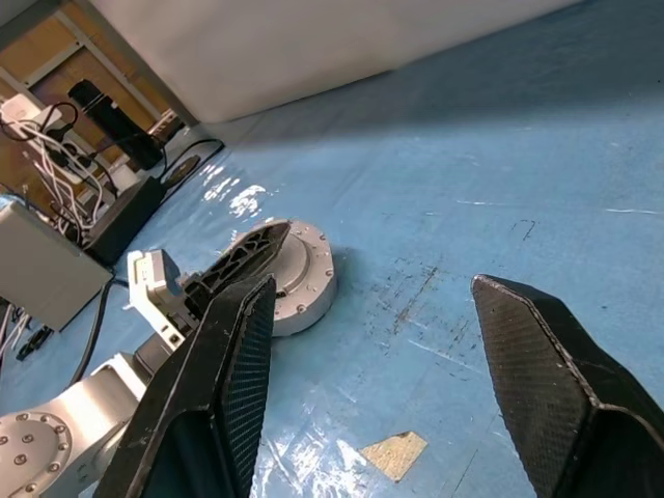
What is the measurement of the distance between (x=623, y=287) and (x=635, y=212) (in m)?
0.05

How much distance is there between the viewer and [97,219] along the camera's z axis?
2.659 feet

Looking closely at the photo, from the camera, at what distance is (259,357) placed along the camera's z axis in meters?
0.08

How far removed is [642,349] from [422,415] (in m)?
0.10

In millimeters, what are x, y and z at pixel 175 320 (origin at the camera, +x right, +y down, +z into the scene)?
(-99, 45, 264)

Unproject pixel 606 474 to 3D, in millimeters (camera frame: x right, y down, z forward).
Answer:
(41, 33, 60)

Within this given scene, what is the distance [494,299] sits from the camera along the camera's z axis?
3.66 inches

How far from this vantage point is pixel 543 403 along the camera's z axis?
71mm

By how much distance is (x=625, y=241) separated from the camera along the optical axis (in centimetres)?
20.9

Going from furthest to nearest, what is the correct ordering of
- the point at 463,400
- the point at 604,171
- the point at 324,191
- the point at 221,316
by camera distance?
the point at 324,191 > the point at 604,171 > the point at 463,400 > the point at 221,316

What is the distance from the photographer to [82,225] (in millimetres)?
784

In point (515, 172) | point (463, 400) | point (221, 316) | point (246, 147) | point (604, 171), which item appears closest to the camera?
point (221, 316)

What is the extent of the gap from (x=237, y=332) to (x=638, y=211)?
0.769 feet

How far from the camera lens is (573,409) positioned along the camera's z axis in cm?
6.3

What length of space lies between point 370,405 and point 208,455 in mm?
179

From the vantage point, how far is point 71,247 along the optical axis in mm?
613

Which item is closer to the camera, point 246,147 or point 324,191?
point 324,191

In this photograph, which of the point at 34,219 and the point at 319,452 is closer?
the point at 319,452

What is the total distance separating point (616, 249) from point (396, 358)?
0.13 meters

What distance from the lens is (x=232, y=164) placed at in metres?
0.69

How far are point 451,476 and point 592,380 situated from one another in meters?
0.14

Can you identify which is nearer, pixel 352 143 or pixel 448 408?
pixel 448 408

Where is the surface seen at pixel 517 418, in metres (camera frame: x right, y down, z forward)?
(0.038, 0.033, 0.081)
